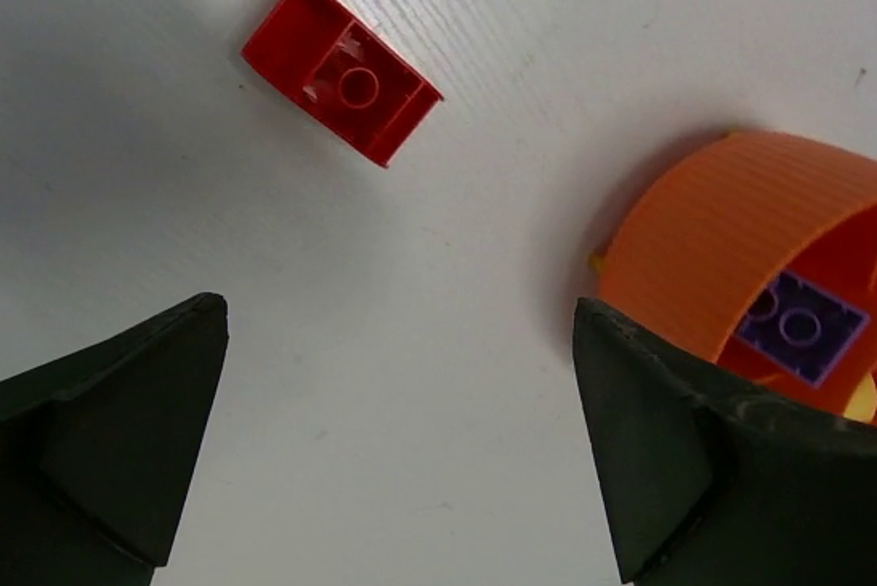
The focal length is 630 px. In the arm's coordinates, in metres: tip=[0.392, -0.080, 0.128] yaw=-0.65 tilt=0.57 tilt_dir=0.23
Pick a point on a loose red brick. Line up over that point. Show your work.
Loose red brick: pixel (340, 92)
Spot straight below the gripper: (297, 161)
Gap right in the picture ~ 0.008 m
Gap up in the picture ~ 0.035 m
Picture right, in the arm's axes = (cos(yaw), sin(yaw)) = (cos(-0.65), sin(-0.65)) = (0.796, -0.605)
Picture up, in the arm's axes = (-sin(yaw), cos(yaw)) = (0.605, 0.796)
Move = gap right * picture right + gap up * picture up = 0.008 * (0.796, -0.605) + 0.035 * (0.605, 0.796) = (0.028, 0.023) m
Goal = tip + move = (0.392, -0.080) + (0.028, 0.023) = (0.420, -0.057) m
Length of the move = sqrt(0.028**2 + 0.023**2) = 0.036 m
Lined up before moving (within 0.02 m)? 0.036 >= 0.02, so no
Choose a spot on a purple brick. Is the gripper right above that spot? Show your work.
Purple brick: pixel (797, 325)
Spot straight below the gripper: (297, 161)
Gap right in the picture ~ 0.158 m
Gap up in the picture ~ -0.049 m
Picture right, in the arm's axes = (cos(yaw), sin(yaw)) = (cos(-0.65), sin(-0.65)) = (0.796, -0.605)
Picture up, in the arm's axes = (-sin(yaw), cos(yaw)) = (0.605, 0.796)
Move = gap right * picture right + gap up * picture up = 0.158 * (0.796, -0.605) + (-0.049) * (0.605, 0.796) = (0.096, -0.135) m
Goal = tip + move = (0.392, -0.080) + (0.096, -0.135) = (0.488, -0.215) m
Length of the move = sqrt(0.096**2 + (-0.135)**2) = 0.166 m
Lined up (within 0.02 m)? 0.166 >= 0.02, so no
